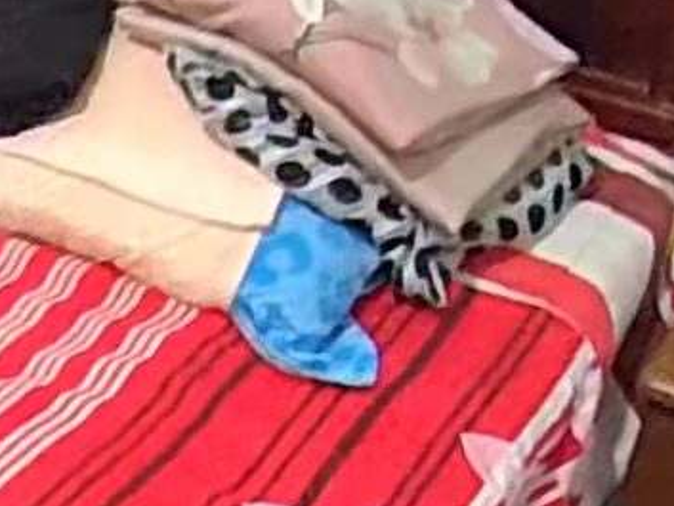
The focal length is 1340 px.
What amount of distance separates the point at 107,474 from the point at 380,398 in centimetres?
17.0

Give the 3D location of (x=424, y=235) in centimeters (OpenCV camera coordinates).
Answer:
(5.3, -1.0, 84.9)

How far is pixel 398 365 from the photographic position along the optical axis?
2.656 ft

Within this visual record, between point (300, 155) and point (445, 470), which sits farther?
point (300, 155)

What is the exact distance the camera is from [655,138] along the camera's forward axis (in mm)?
1027

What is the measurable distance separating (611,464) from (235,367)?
0.337 m

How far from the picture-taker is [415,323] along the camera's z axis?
2.756 feet

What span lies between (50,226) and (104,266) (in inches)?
1.72

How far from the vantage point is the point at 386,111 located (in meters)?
0.816

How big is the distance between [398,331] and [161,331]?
14.5 centimetres

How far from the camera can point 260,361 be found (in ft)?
2.643

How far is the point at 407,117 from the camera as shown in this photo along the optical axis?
0.821 meters

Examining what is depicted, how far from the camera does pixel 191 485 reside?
0.721m

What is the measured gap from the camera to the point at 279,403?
0.780 metres

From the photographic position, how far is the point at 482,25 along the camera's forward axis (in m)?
0.889

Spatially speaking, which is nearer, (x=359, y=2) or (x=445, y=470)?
(x=445, y=470)

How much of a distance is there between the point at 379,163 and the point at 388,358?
11.8 centimetres

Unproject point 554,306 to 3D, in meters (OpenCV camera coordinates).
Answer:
(0.134, 0.035, 0.877)

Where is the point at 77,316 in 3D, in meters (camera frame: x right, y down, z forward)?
(-0.162, 0.039, 0.828)

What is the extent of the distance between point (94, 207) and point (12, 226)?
0.216 feet
